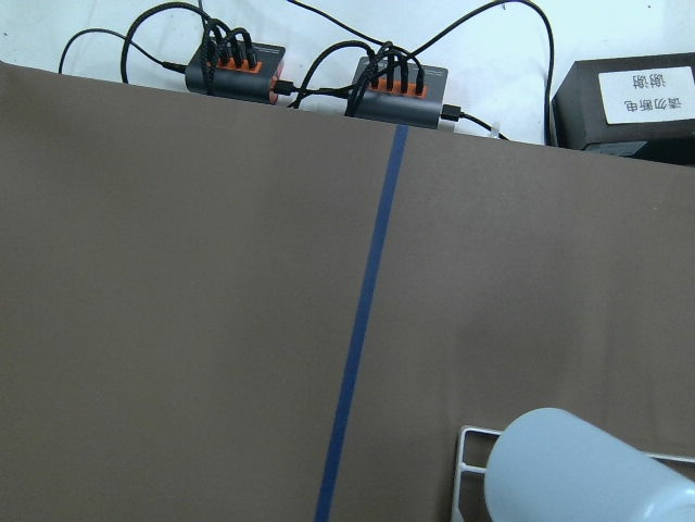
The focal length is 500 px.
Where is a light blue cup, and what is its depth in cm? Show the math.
Position in the image: (556, 468)
Edges: (488, 464), (662, 464)
Size in pixels = 662 − 488 = 174 px
Physical size ≈ 8.0 cm
Depth = focal length × physical size ÷ size in pixels = 500 × 8.0 ÷ 174 = 23.0 cm
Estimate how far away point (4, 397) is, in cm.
39.7
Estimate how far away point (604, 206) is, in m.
0.384
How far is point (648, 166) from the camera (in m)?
0.386
